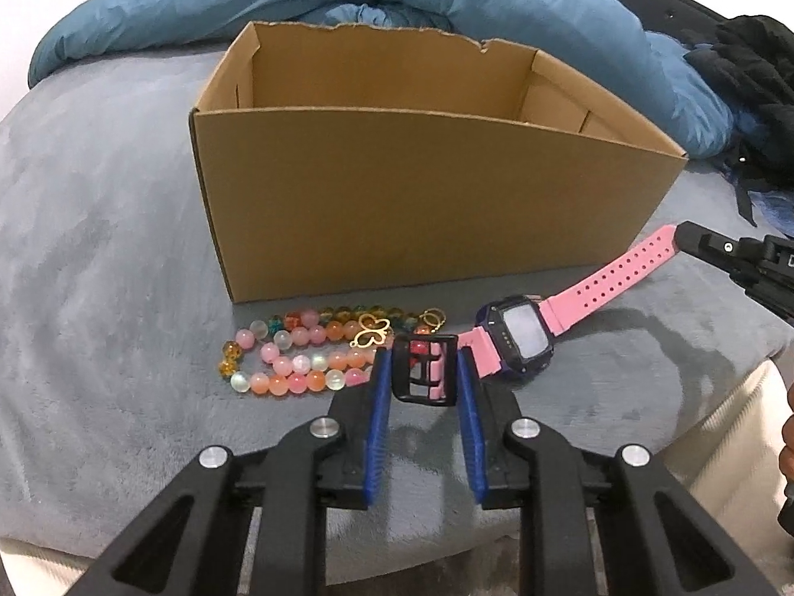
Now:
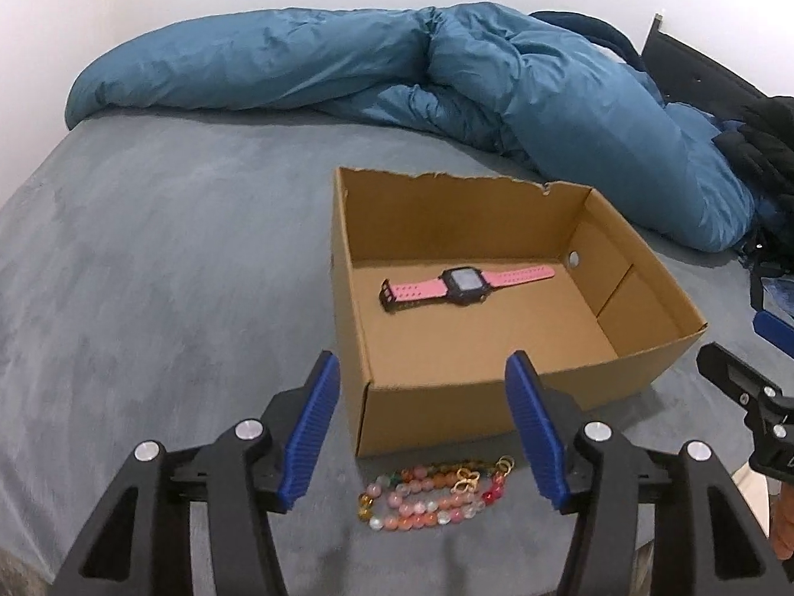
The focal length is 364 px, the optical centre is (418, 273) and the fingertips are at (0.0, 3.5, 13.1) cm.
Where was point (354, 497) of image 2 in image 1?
[219, 348]
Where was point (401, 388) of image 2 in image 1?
[248, 110]
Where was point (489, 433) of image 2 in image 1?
[414, 277]
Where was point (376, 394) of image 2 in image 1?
[205, 122]
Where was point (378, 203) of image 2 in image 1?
[293, 56]
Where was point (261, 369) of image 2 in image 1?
[157, 221]
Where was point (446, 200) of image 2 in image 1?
[370, 53]
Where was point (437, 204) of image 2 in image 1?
[359, 58]
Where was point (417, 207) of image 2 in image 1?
[336, 62]
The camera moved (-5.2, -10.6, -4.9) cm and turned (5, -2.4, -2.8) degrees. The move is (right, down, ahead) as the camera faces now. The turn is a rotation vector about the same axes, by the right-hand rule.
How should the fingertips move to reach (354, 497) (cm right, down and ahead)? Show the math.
In image 1: (219, 348)
Lens distortion: too large to triangulate
Depth: about 21.3 cm
Right of the camera: about -4.4 cm
Down from the camera: about 15.4 cm
From the fingertips = (right, down, depth) - fingertips = (-4.4, 15.4, 21.3) - (0.0, 3.5, 13.1) = (-4.4, 11.9, 8.2) cm
Between the fingers? no
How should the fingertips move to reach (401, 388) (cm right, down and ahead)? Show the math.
In image 1: (248, 110)
Lens distortion: too large to triangulate
Depth: about 16.6 cm
Right of the camera: about -0.8 cm
Down from the camera: about 5.4 cm
From the fingertips = (right, down, depth) - fingertips = (-0.8, 5.4, 16.6) - (0.0, 3.5, 13.1) = (-0.8, 1.9, 3.5) cm
Between the fingers? no
